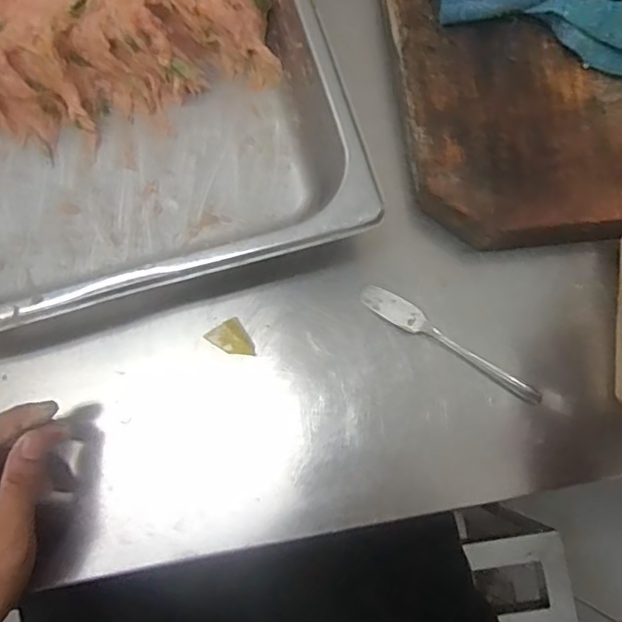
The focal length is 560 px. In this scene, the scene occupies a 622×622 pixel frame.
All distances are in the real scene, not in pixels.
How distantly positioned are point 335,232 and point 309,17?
14.9cm

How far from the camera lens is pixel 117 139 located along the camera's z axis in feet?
1.349

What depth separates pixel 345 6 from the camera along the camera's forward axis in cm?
45.9

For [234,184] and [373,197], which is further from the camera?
[234,184]

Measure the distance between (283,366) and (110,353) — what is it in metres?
0.119

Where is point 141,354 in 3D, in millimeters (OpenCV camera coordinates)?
(-116, 30, 383)

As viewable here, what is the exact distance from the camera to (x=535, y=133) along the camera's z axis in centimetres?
37.7

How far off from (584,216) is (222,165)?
251 mm

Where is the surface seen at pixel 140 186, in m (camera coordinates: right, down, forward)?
(-0.122, -0.089, 0.400)

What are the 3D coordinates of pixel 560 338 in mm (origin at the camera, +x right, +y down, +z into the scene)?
(180, 19, 404)

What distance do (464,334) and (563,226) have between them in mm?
98

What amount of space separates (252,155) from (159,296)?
0.123 m

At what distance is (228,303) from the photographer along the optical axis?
38.9 centimetres

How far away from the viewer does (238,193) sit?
1.319 feet

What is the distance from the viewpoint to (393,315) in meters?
0.380

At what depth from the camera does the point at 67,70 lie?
38.7 cm

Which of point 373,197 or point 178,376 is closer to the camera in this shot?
point 373,197

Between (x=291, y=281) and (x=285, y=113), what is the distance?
0.126m

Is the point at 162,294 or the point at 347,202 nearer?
the point at 347,202

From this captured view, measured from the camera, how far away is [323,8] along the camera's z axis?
454 millimetres

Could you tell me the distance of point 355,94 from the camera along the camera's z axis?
17.24 inches
